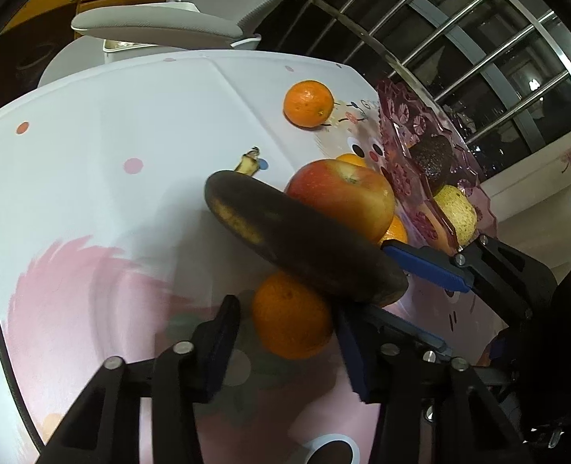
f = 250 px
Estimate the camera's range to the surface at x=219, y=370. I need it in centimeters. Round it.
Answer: 7 cm from the camera.
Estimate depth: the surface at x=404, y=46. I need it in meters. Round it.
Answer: That's 0.41 m.
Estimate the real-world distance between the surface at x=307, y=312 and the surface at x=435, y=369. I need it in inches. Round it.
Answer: Around 2 in, point to point.
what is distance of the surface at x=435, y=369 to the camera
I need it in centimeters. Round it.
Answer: That's 6 cm.
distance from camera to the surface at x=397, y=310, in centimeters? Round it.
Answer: 19 cm, roughly.
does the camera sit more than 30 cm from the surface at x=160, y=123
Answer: No
